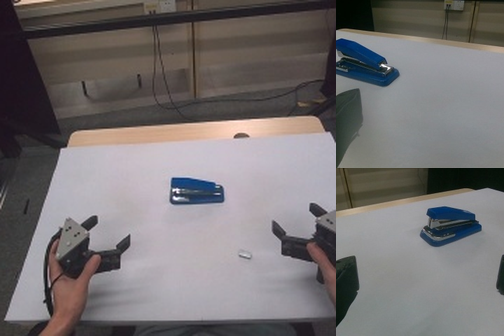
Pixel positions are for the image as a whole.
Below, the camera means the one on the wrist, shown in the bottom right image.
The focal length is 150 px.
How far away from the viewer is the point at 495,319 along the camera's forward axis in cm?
17.4

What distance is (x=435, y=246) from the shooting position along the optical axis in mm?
280

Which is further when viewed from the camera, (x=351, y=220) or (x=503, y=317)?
(x=351, y=220)

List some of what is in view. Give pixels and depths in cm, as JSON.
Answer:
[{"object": "stapler", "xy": [451, 226], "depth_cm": 29.6}]

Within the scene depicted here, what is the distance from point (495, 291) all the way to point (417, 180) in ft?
5.689

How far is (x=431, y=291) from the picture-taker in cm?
20.0

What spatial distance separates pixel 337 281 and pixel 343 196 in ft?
4.878

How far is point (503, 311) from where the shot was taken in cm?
18.3

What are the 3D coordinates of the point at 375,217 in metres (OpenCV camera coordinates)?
(-0.109, -0.083, 0.367)

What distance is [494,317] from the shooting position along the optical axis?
176mm

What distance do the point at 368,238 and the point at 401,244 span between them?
2.68 inches

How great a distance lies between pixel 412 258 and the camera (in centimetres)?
25.3

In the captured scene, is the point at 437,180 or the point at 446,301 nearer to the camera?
the point at 446,301

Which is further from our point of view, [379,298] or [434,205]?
[434,205]

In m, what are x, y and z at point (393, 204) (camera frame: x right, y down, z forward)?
(-0.092, -0.162, 0.510)

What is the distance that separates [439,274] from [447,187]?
1179 millimetres

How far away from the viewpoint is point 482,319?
17.3 cm

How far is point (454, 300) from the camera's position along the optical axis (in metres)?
0.191
